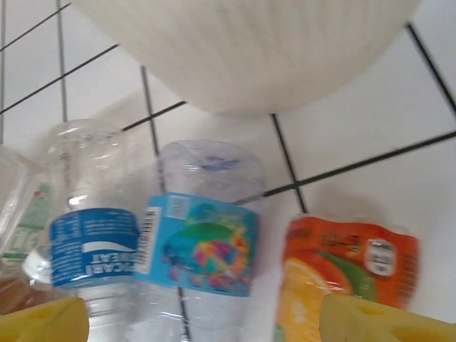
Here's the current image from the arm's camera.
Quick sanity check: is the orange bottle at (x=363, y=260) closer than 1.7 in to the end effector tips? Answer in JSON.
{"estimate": false}
